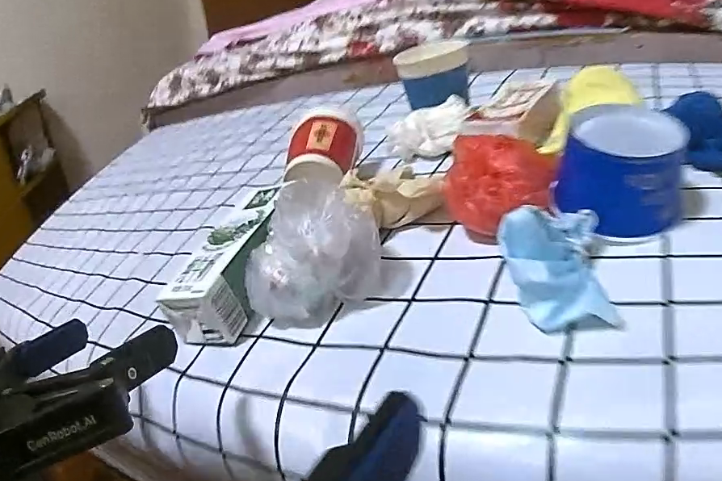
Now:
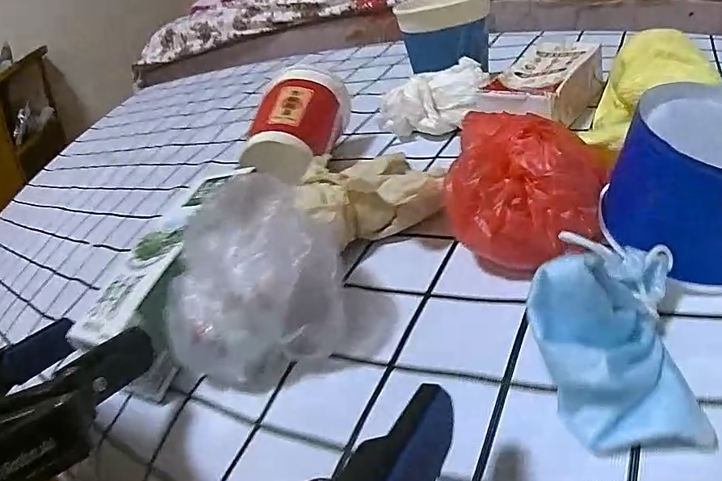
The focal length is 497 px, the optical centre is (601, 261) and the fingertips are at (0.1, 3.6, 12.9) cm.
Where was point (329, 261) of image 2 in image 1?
[370, 231]
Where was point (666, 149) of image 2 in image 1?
[584, 147]
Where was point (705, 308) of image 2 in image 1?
[621, 252]
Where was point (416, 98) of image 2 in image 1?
[416, 128]
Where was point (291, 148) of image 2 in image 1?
[326, 166]
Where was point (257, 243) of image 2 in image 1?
[322, 218]
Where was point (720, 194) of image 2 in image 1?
[621, 172]
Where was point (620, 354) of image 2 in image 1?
[555, 265]
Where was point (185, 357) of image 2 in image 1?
[260, 305]
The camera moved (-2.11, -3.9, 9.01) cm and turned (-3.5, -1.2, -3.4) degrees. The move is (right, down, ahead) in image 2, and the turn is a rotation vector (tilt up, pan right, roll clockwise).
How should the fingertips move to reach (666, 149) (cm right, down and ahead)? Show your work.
In image 1: (584, 147)
Lens distortion: small
Corrected for the turn = (584, 147) rotated by (3.5, 1.2, 3.4) degrees = (602, 114)
Parallax in x = 602 − 666 = -64 px
Pixels from centre = 602 − 601 = 1 px
Depth = (focal length × move right − pixels from centre × move ahead) ÷ parallax = (497 × (-2.11) − 1 × 9.01) ÷ (-64) = (-1048.67 − 9.01) ÷ (-64) = -1057.68 ÷ (-64) = 16.5 cm
Right of the camera = (x − centre x) × depth ÷ focal length = (666 − 601) × 16.5 ÷ 497 = 2.2 cm
Down from the camera = (y − centre y) × depth ÷ focal length = (149 − 261) × 16.5 ÷ 497 = -3.7 cm
From the fingertips = (right, down, depth) − fingertips = (2.2, -3.7, 16.5) − (0.1, 3.6, 12.9) = (2.1, -7.3, 3.6) cm
Between the fingers? no
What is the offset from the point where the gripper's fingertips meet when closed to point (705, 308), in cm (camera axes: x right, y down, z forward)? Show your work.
In image 1: (621, 252)
Lens distortion: small
Corrected for the turn = (621, 252) rotated by (3.5, 1.2, 3.4) degrees = (633, 223)
Parallax in y = 223 − 308 = -85 px
Pixels from centre = 223 − 261 = -38 px
Depth = (focal length × move down − pixels from centre × move ahead) ÷ parallax = (497 × (-3.9) − (-38) × 9.01) ÷ (-85) = (-1938.3 − (-342.38)) ÷ (-85) = -1595.92 ÷ (-85) = 18.8 cm
Right of the camera = (x − centre x) × depth ÷ focal length = (705 − 601) × 18.8 ÷ 497 = 3.9 cm
Down from the camera = (y − centre y) × depth ÷ focal length = (308 − 261) × 18.8 ÷ 497 = 1.8 cm
From the fingertips = (right, down, depth) − fingertips = (3.9, 1.8, 18.8) − (0.1, 3.6, 12.9) = (3.8, -1.8, 5.9) cm
Between the fingers? no
